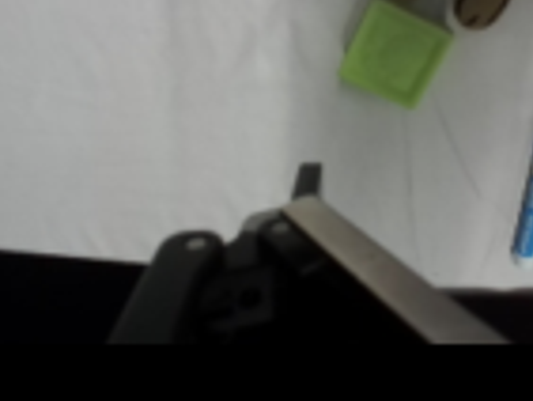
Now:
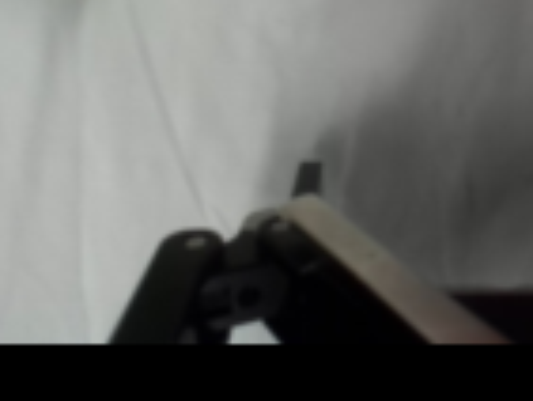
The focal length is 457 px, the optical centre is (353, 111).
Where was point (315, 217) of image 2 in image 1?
on the gripper
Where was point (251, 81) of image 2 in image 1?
[498, 129]
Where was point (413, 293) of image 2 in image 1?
on the gripper
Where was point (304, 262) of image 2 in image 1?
on the gripper
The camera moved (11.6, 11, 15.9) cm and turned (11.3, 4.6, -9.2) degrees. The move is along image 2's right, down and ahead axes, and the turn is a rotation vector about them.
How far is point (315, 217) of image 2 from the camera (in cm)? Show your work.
In image 1: it moves with the camera, so can't triangulate
Depth by eye ≈ 10.4 cm
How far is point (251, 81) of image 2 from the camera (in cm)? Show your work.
In image 1: (498, 129)
Lens distortion: small
Corrected for the turn = (498, 129) rotated by (-11.3, -4.6, 9.2) degrees = (451, 240)
Disparity in x = 451 − 251 = 200 px
Pixels from centre = 451 − 353 = 98 px
Depth = (focal length × move right − pixels from centre × move ahead) / disparity = (457 × 11.6 − 98 × 15.9) / 200 = (5301.2 − 1558.2) / 200 = 3743 / 200 = 18.7 cm
